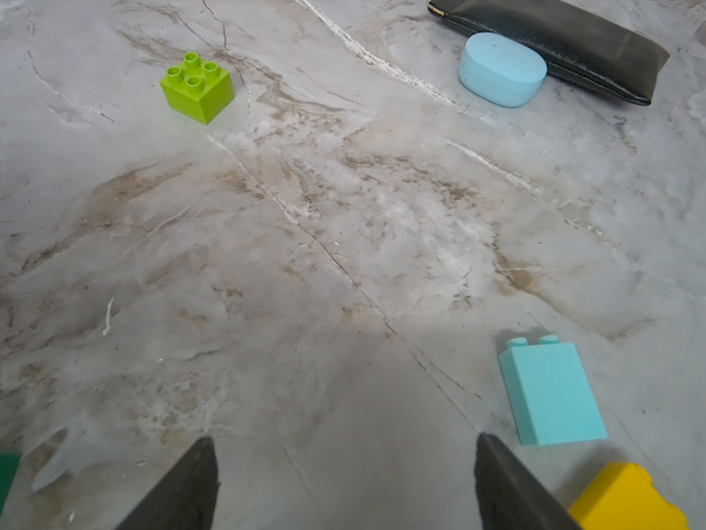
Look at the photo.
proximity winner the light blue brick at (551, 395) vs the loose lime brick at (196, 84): the light blue brick
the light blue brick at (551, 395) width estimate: 0.036 metres
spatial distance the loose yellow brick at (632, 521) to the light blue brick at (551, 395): 0.048 metres
